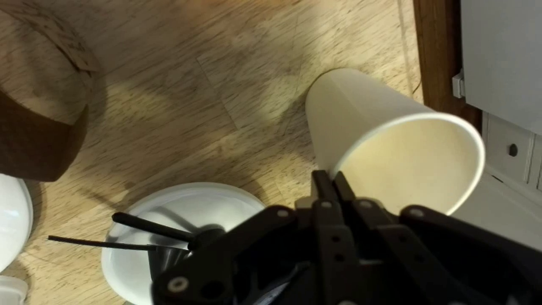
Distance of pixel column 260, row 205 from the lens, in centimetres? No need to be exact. roughly 26 centimetres
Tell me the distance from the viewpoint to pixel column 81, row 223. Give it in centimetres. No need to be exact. roughly 25 centimetres
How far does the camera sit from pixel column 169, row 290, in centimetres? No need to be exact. roughly 8 centimetres
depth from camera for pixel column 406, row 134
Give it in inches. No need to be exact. roughly 9 inches
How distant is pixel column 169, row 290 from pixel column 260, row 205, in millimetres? roughly 179 millimetres
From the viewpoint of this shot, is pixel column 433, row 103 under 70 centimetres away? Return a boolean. false
